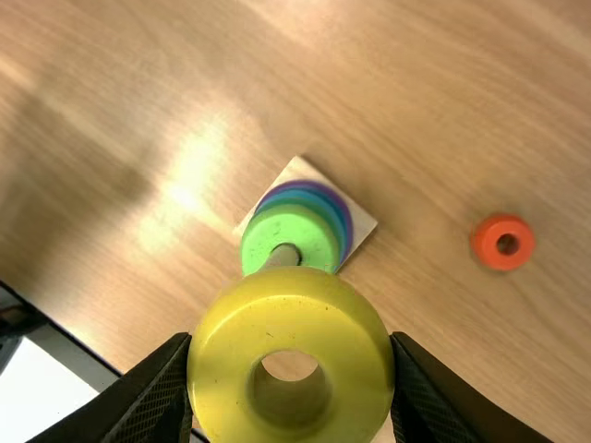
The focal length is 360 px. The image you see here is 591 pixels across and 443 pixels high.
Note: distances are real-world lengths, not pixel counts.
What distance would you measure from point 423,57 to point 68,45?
29.6 cm

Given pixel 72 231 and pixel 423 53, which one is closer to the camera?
pixel 423 53

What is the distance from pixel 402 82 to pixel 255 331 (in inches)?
10.33

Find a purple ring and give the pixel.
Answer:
(345, 214)

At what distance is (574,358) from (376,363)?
1.065 ft

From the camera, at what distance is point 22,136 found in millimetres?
323

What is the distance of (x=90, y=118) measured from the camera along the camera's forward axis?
313 mm

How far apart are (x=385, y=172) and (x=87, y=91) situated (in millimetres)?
265

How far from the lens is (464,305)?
0.30 meters

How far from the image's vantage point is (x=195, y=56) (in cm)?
29.5

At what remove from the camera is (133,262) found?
0.33 m

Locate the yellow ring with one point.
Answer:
(291, 309)

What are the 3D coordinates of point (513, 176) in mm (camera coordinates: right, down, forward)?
(176, -37, 279)

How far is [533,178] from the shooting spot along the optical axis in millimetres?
278

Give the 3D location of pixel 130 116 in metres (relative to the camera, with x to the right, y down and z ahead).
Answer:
(-0.138, -0.092, 0.309)

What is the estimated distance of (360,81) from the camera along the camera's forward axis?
28.2 centimetres

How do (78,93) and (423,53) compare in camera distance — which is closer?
(423,53)

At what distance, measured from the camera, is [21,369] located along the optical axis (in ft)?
1.20

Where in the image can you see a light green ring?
(276, 227)

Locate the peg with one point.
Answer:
(283, 256)

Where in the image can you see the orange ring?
(502, 243)

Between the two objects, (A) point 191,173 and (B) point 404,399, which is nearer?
(B) point 404,399
